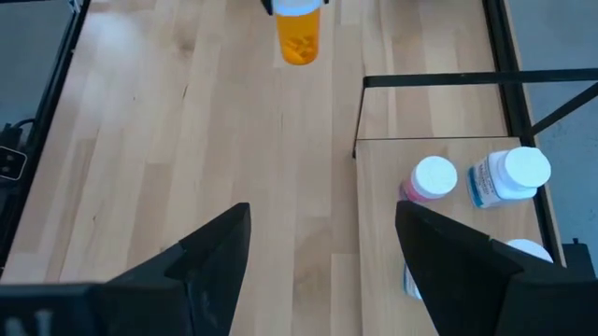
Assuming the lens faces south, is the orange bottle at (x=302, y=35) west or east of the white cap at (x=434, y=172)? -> East
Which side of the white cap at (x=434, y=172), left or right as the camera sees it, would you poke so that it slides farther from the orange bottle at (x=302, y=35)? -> Left
